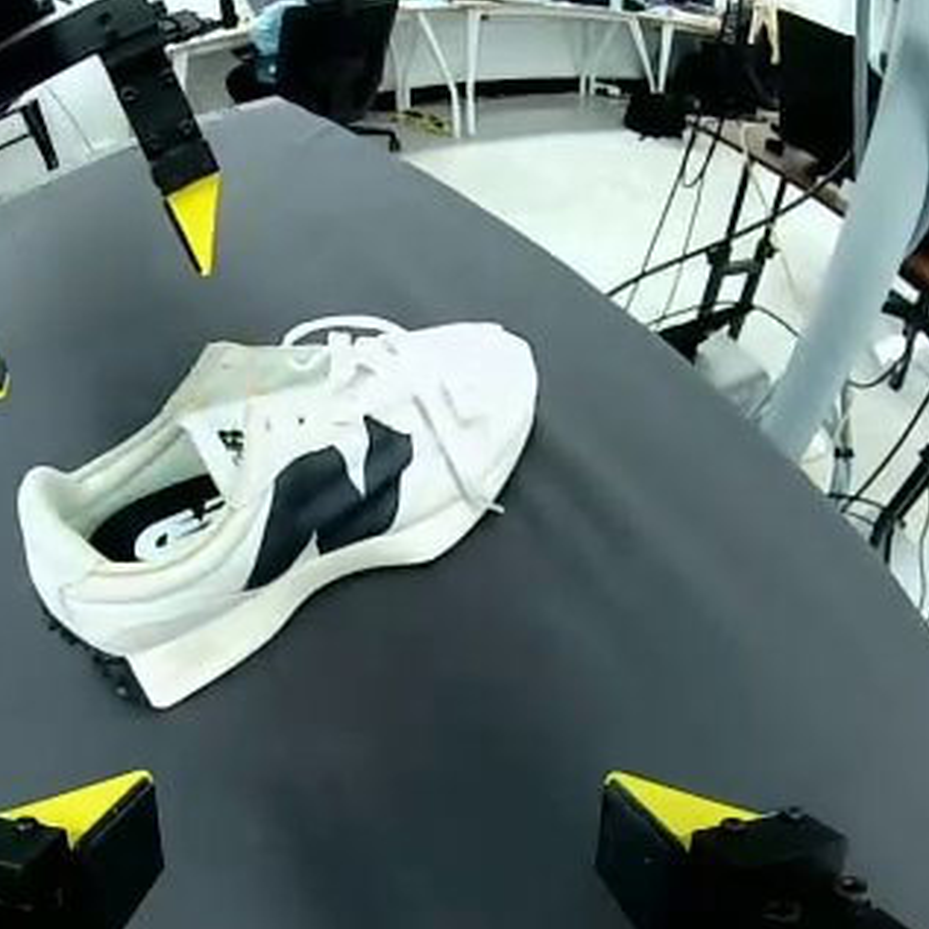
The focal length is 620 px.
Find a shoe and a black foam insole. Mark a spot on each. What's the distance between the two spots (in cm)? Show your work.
Shoe: pixel (300, 470), depth ~ 25.0 cm
Black foam insole: pixel (115, 537), depth ~ 26.2 cm
Gap in the image plane ~ 9.1 cm
Depth gap = 26.2 - 25.0 = 1.2 cm
Distance = sqrt(gap in the image plane**2 + depth gap**2) = sqrt(9.1**2 + 1.2**2) = 9.2 cm
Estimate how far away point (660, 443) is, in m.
0.357
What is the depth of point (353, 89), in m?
1.954
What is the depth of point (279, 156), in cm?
68.0
